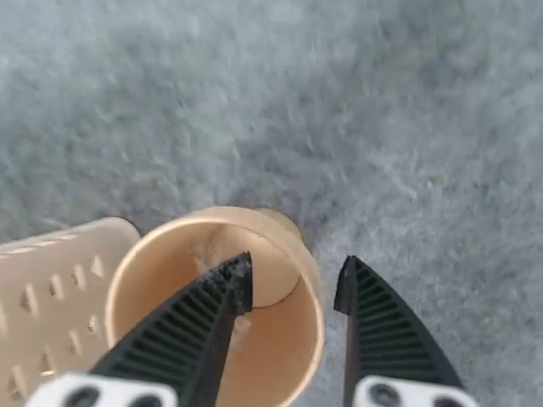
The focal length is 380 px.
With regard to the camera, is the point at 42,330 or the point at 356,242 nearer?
the point at 42,330

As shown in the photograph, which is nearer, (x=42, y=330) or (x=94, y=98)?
(x=42, y=330)

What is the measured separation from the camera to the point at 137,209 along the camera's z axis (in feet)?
0.804

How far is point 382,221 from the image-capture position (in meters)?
0.222

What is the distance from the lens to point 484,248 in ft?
0.707

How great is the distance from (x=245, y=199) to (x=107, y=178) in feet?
0.296

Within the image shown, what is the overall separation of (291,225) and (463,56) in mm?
129

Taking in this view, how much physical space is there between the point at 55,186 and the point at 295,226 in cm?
15.8

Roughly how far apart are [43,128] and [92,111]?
36 millimetres

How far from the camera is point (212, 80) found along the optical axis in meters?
0.226

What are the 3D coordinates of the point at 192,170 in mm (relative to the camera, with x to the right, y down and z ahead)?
(-46, -18, 236)

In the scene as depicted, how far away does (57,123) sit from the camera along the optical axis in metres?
0.245

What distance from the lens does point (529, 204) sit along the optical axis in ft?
0.685

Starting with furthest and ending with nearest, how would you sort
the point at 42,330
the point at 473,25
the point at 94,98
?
the point at 94,98
the point at 473,25
the point at 42,330

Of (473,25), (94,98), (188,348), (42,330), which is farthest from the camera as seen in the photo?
(94,98)

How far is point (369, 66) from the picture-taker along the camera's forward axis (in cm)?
21.2

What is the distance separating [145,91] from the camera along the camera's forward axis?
9.19 inches

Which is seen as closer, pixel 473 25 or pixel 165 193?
pixel 473 25

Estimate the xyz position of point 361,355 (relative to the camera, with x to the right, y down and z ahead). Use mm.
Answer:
(21, 35, 88)

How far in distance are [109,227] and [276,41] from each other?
0.144 metres

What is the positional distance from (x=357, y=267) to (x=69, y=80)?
214 millimetres

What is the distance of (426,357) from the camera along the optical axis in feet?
0.284

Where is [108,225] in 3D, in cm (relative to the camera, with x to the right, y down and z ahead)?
(-9.5, 1.5, 23.1)
